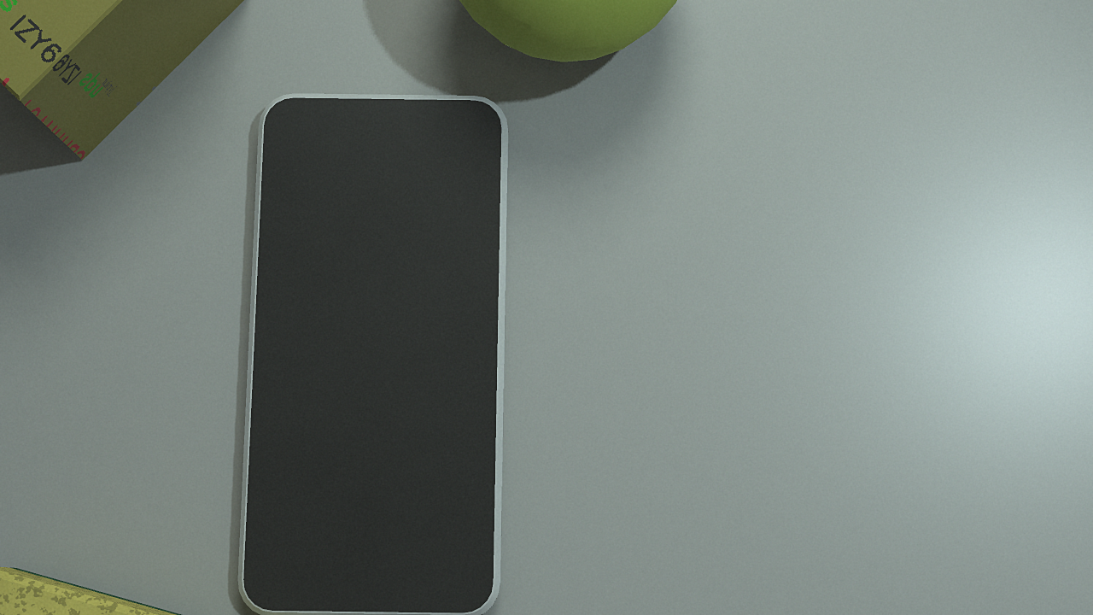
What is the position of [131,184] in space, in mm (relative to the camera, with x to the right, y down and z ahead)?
(-130, -38, 506)

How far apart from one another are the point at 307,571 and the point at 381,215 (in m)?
0.110

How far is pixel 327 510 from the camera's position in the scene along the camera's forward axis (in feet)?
1.576

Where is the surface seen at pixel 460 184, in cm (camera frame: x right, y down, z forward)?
(-2.6, -3.8, 49.8)

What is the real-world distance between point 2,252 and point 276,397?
3.92 inches

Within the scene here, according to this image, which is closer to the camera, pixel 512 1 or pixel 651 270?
pixel 512 1

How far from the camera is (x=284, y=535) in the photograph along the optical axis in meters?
0.479

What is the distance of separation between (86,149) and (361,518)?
0.144 meters

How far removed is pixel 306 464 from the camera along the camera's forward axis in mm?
483

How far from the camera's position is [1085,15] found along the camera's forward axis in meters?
0.517

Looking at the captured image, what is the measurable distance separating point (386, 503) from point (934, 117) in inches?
8.24

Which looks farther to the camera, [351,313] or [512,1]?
[351,313]

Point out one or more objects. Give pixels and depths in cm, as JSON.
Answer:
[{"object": "phone", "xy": [376, 357], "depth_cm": 48.9}]

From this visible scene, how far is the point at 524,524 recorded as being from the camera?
488 mm

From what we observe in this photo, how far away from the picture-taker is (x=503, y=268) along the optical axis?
0.495 meters

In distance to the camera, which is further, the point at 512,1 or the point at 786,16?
the point at 786,16

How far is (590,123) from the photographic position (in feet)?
1.674

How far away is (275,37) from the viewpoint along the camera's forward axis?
20.28 inches
